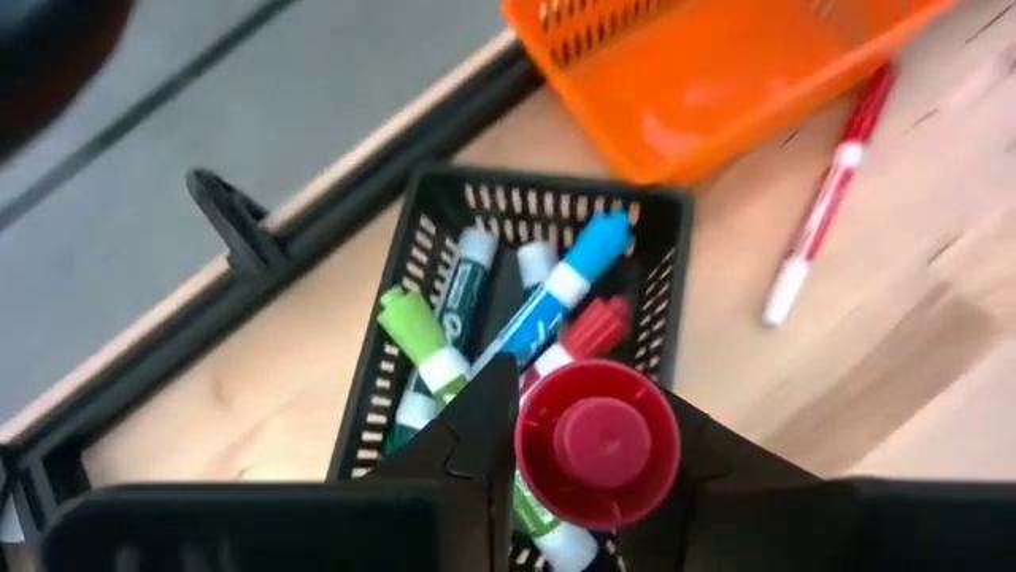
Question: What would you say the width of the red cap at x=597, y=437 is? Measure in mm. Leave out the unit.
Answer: 20

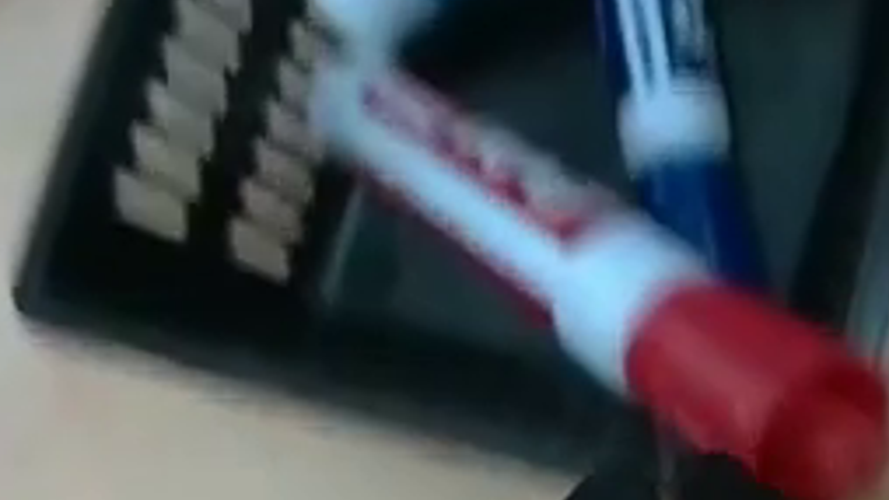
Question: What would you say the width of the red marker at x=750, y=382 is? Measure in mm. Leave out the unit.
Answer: 17

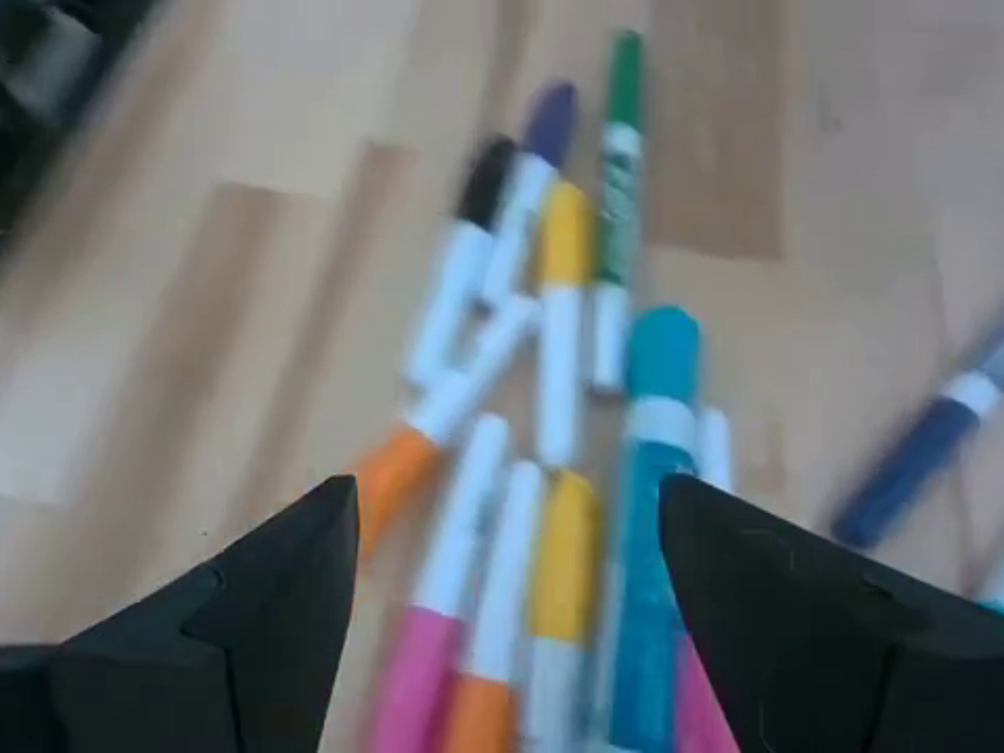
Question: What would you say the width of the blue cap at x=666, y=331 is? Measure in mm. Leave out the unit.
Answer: 17

